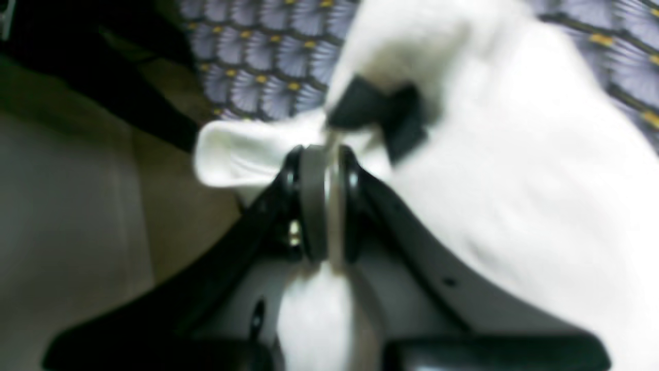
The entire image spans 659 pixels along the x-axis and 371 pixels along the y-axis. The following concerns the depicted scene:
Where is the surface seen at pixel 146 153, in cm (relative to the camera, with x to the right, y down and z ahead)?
(-92.3, -16.6, 141.9)

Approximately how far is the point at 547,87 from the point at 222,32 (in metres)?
0.20

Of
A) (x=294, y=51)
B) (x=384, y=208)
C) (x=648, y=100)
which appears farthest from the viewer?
(x=294, y=51)

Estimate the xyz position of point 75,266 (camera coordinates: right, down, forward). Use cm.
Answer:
(-93.2, 29.5, 102.1)

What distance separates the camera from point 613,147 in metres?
0.11

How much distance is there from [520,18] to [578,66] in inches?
1.36

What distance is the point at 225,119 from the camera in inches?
7.47

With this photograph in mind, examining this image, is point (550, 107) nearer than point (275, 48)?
Yes

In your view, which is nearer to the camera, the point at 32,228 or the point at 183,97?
the point at 32,228

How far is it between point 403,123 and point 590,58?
83mm

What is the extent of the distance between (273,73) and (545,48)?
0.15 meters

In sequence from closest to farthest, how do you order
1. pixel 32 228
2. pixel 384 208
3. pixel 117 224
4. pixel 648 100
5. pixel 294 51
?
pixel 384 208 → pixel 648 100 → pixel 294 51 → pixel 32 228 → pixel 117 224

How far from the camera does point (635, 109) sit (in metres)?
0.11

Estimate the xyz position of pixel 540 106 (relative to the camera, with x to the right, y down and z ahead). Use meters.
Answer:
(0.093, -0.035, 0.124)

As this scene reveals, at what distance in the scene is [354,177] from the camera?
0.312 feet

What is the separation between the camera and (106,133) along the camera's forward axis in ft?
4.34

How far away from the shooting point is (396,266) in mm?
68

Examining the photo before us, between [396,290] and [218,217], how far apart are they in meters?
1.25

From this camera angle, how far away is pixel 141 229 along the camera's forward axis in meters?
1.32

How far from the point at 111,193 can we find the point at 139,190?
0.15m

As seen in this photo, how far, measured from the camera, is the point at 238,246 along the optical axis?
0.07 metres

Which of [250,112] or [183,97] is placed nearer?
[250,112]

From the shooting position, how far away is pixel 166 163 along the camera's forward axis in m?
1.36
